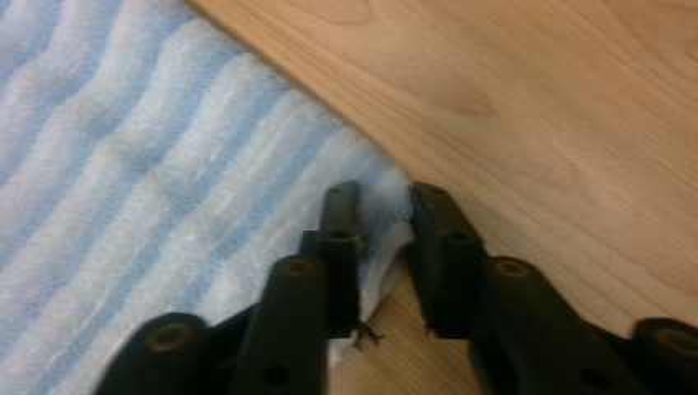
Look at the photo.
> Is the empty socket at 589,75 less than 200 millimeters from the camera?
I don't see an empty socket.
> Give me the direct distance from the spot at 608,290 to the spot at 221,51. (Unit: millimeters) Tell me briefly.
Looks like 135 millimeters.
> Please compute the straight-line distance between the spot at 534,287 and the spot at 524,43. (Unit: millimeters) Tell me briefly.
roughly 85 millimeters
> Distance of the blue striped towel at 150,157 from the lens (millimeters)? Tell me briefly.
101 millimeters or so.
